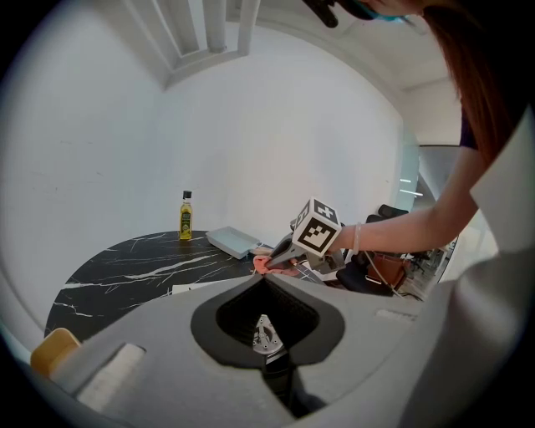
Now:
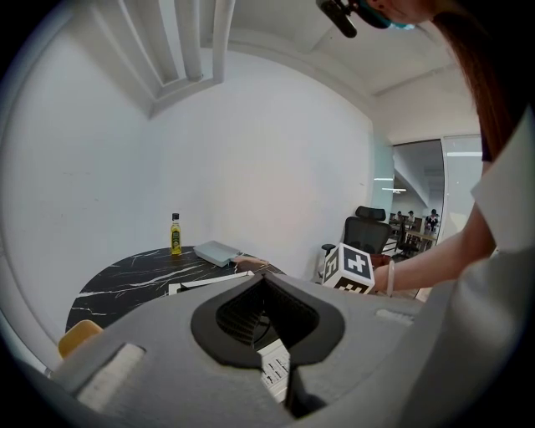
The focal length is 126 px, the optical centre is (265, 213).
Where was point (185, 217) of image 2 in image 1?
[197, 198]
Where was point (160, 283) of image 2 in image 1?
[163, 277]
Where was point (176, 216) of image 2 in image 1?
[188, 194]
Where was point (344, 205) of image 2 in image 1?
[368, 202]
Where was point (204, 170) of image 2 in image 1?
[222, 147]
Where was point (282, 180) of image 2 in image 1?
[309, 166]
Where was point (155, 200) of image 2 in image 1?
[165, 177]
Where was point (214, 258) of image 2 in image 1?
[230, 248]
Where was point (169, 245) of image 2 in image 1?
[177, 228]
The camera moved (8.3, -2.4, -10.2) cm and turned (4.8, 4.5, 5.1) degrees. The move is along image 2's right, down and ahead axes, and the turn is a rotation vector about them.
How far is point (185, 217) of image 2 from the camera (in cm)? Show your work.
Match in image 1: (197, 198)
Lens distortion: too large to triangulate
Estimated depth ≈ 89.2 cm
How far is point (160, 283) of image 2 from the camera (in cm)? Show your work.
Match in image 1: (163, 277)
Lens distortion: too large to triangulate
Estimated depth ≈ 33.8 cm
